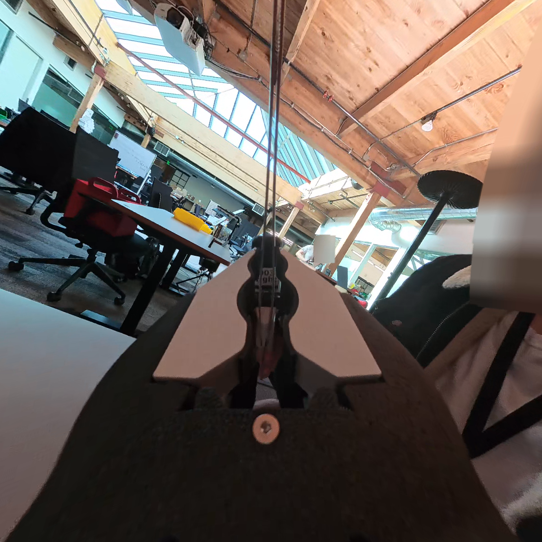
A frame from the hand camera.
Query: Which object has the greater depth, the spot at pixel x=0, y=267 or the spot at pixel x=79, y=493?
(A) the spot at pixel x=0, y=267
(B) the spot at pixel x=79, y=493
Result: A
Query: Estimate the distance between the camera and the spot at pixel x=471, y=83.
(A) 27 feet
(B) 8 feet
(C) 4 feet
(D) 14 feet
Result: B
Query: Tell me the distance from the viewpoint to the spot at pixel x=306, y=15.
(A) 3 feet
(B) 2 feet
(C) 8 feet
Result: C
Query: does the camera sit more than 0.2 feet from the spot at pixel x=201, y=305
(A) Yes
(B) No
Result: A
